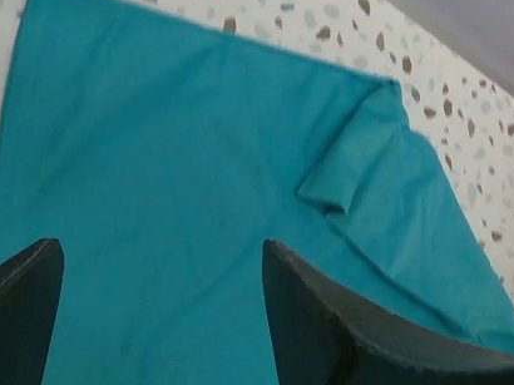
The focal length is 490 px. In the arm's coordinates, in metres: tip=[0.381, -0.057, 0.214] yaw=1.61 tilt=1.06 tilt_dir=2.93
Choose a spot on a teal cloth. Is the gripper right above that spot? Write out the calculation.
Teal cloth: at (167, 143)
Going straight down, the gripper lands at: (49, 249)
Error right in the picture: about 0.086 m
Error up in the picture: about 0.082 m
Picture right, in the arm's axes = (cos(yaw), sin(yaw)) = (cos(1.61), sin(1.61)) = (-0.039, 0.999)
Picture up, in the arm's axes = (-sin(yaw), cos(yaw)) = (-0.999, -0.039)
Move = error right * picture right + error up * picture up = 0.086 * (-0.039, 0.999) + 0.082 * (-0.999, -0.039) = (-0.085, 0.083) m
Goal = tip + move = (0.381, -0.057) + (-0.085, 0.083) = (0.296, 0.026) m
Distance to move = sqrt((-0.085)^2 + 0.083^2) = 0.119 m
Lined up (within 0.02 m)? 0.119 >= 0.02, so no
